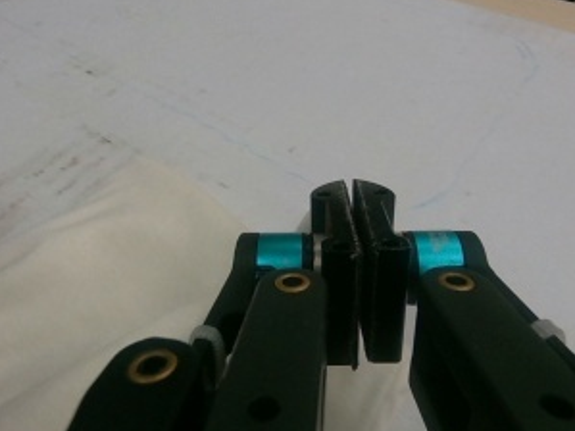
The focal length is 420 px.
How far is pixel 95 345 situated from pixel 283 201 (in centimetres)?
9.4

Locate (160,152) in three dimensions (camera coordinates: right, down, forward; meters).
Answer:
(-0.065, -0.032, 0.219)

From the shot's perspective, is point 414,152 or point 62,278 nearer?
point 62,278

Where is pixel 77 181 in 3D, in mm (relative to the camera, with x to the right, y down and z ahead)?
(-103, -16, 210)

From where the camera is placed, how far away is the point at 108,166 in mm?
216

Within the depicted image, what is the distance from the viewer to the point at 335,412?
132 mm

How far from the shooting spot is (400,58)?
255mm

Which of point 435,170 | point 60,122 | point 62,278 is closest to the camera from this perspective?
point 62,278

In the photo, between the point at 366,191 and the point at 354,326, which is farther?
the point at 366,191

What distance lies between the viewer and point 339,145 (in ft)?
0.691

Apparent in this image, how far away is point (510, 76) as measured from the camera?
9.26 inches

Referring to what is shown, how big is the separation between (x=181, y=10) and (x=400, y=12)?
0.163m

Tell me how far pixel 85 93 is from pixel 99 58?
0.040m

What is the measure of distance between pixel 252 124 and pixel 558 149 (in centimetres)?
15.4

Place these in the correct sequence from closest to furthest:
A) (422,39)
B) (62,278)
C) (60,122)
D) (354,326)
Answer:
(354,326) → (62,278) → (60,122) → (422,39)

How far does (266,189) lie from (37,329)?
10.7 cm

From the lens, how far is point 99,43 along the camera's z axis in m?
0.299

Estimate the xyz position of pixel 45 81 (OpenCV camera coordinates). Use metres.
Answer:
(-0.153, -0.085, 0.272)

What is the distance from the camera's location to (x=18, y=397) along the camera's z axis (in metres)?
0.144

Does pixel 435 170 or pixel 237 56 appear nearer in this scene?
pixel 435 170

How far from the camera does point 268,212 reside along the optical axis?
0.613 ft

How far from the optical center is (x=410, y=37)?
0.883 ft
